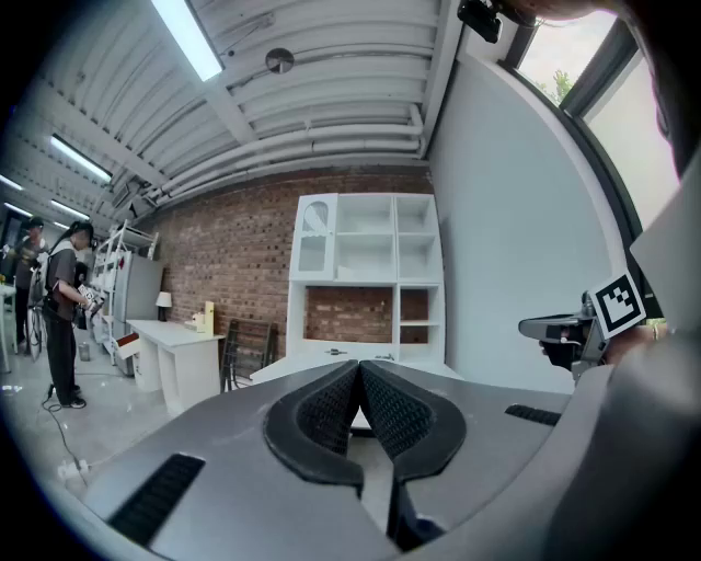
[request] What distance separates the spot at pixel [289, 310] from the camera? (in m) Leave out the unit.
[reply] 1.040
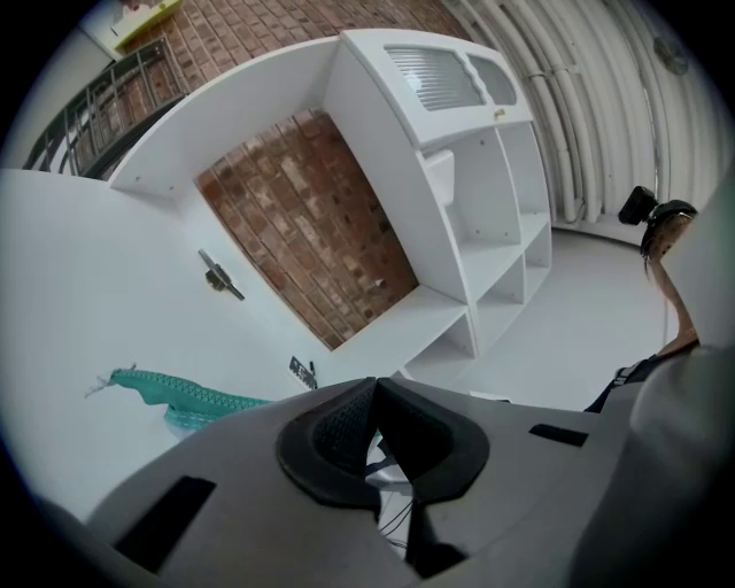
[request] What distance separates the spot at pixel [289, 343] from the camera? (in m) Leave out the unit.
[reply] 0.525
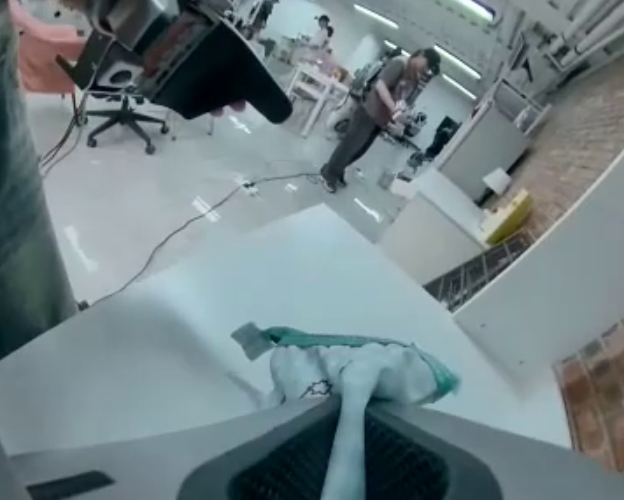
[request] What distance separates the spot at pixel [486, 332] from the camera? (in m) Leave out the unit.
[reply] 0.443
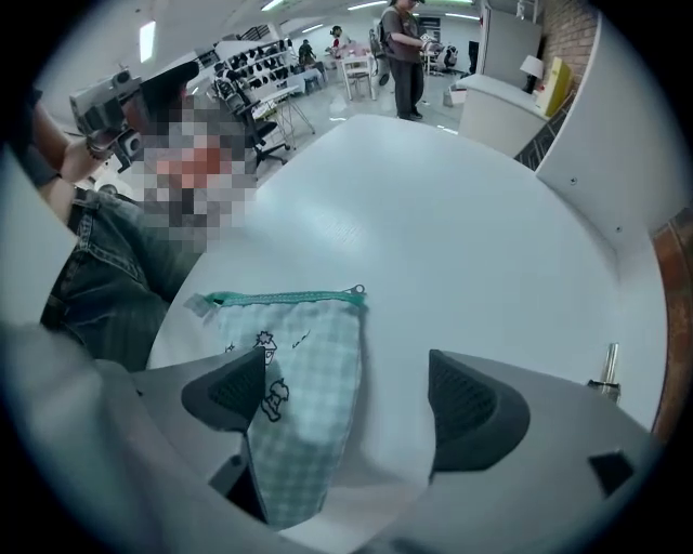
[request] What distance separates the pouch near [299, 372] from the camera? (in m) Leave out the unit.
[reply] 0.087
